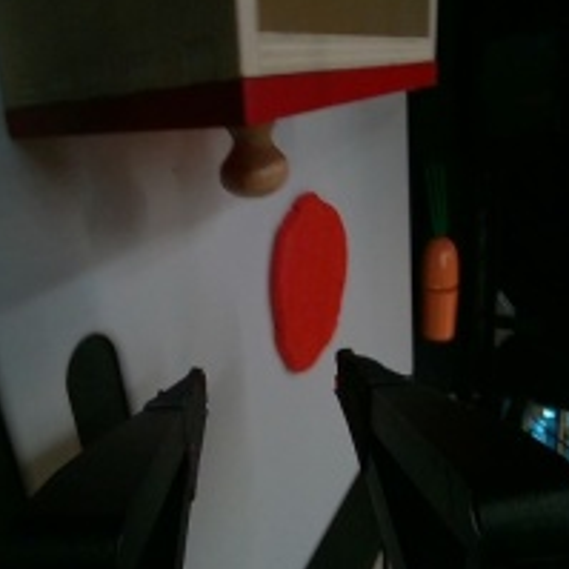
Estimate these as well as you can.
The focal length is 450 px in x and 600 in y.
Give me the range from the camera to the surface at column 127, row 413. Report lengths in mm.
Approximately 151 millimeters.

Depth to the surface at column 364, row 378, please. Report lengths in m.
The camera is 0.121 meters from the surface at column 364, row 378.

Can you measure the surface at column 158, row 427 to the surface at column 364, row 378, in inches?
About 2.2 inches apart.

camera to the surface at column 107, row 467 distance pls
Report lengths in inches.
Roughly 3.3 inches from the viewpoint.

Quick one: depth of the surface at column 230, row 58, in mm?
The surface at column 230, row 58 sits about 72 millimeters away.

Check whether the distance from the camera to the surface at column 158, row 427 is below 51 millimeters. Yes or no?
No

